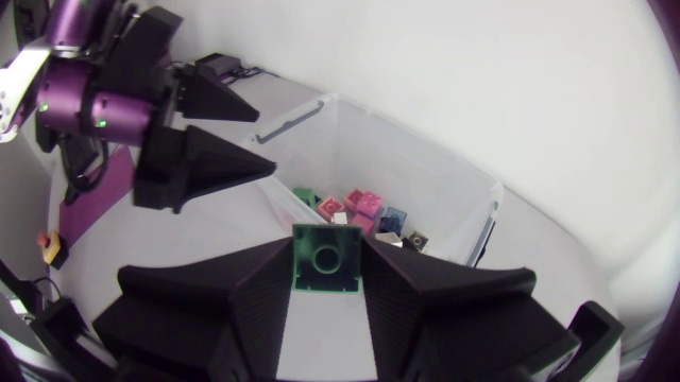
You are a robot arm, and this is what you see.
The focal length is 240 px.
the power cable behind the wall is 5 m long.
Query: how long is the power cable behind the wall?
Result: 5 m
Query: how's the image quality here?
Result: it's a bit soft and hazy, with dark corners around the edge of the view.
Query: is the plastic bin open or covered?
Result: it's open
Query: Give the 3D distance separating the spot at (381, 90) and the green brick at pixel (327, 255). Give it in m. Round it.
Result: around 0.55 m
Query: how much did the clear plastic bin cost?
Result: can't tell from the photo
